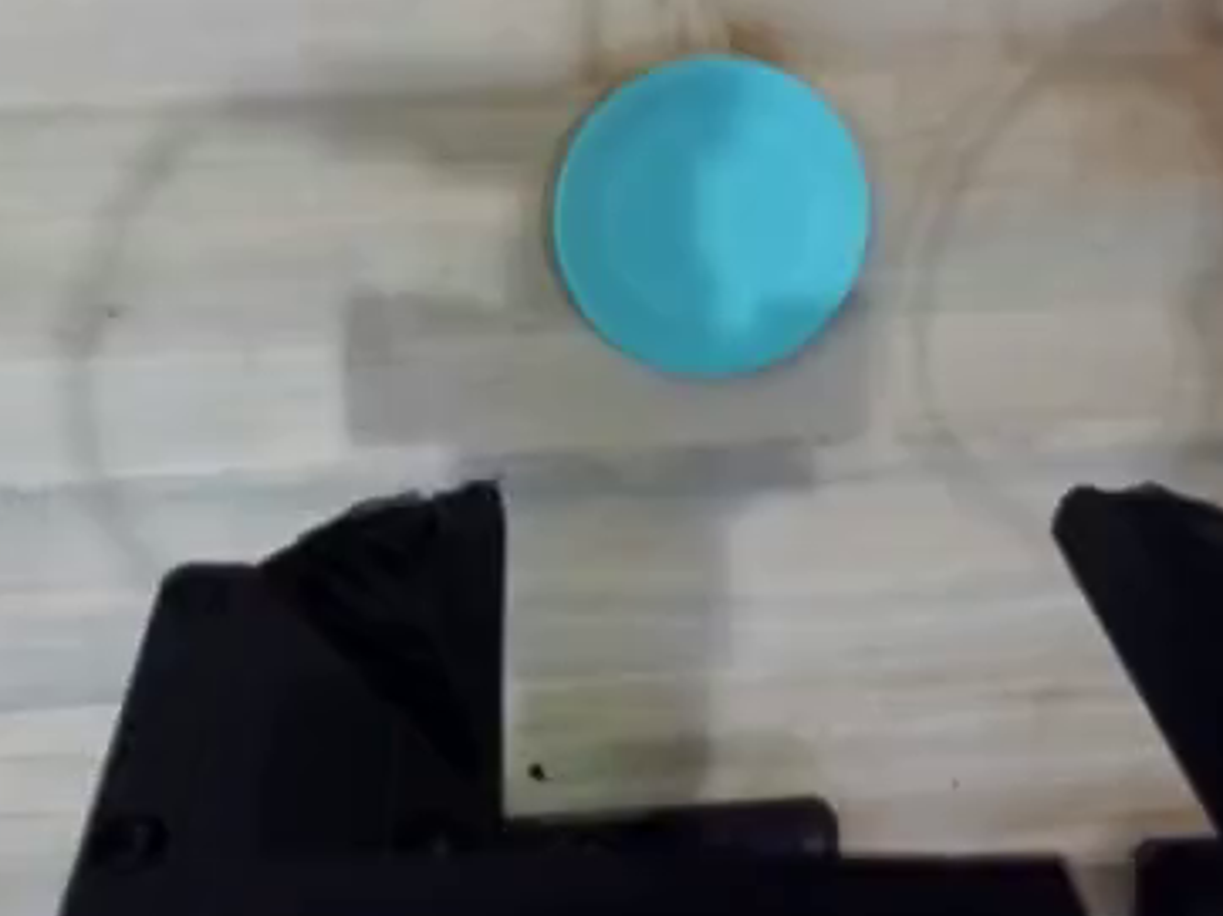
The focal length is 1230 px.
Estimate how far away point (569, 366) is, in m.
0.46
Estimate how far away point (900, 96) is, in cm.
45.0
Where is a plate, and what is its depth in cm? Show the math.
Location: (714, 211)
Edges: (548, 216), (869, 216)
Span in pixels = 869 - 548 = 321 px
Actual span ≈ 11.7 cm
Distance = focal length × actual span / span in pixels = 1230 × 11.7 / 321 = 44.8 cm
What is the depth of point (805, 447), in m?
0.47
